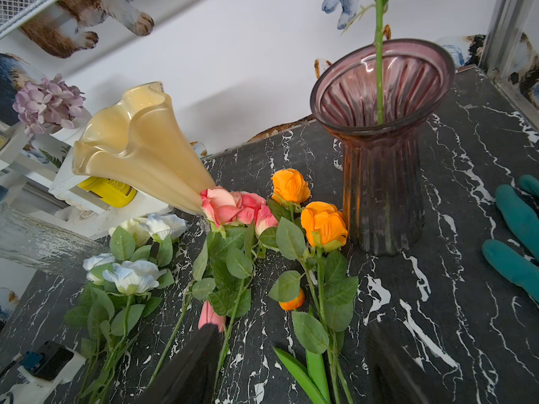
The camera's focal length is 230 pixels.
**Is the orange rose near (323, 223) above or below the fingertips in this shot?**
above

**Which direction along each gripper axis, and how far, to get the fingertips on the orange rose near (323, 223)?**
right: 3.5 centimeters; down: 7.2 centimeters; forward: 20.3 centimeters

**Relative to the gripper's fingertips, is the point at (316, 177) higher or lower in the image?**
higher

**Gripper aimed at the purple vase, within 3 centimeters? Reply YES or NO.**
NO

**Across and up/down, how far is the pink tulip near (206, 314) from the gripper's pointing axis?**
left: 12.9 centimeters; down: 18.8 centimeters

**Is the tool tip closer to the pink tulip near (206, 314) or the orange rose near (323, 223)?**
the orange rose

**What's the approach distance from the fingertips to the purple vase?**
around 12.8 centimeters

